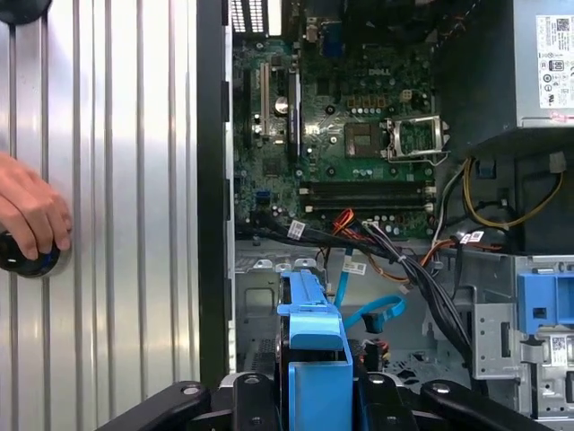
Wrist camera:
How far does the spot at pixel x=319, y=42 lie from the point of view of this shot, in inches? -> 16.9 inches
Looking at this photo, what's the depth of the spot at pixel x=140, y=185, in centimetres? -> 44.8 centimetres
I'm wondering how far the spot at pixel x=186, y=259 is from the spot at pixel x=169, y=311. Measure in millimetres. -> 68 millimetres
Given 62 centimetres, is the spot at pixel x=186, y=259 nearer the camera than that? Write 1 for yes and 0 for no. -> 1
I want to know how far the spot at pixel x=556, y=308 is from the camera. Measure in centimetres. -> 27.8 centimetres
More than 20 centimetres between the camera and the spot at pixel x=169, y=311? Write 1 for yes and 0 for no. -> 1
